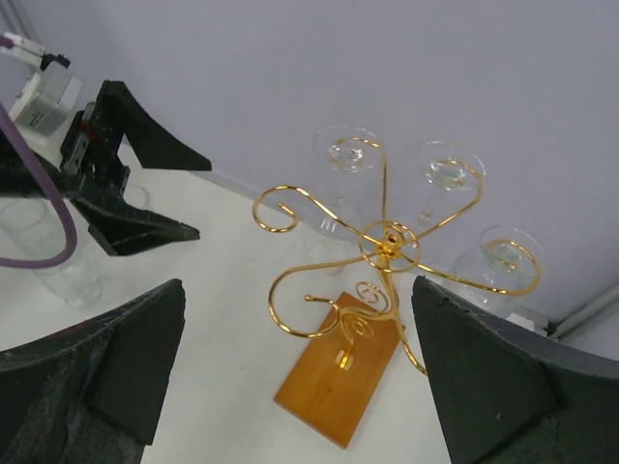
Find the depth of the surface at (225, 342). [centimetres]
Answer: About 60.3 cm from the camera.
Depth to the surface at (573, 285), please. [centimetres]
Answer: It's about 63.1 cm away.
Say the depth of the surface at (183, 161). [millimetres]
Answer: About 413 mm from the camera.
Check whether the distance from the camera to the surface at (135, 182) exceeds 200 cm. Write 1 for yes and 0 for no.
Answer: 0
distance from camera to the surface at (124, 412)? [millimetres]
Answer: 97 mm or so.
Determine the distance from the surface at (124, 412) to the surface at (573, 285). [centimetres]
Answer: My estimate is 72.7 cm.
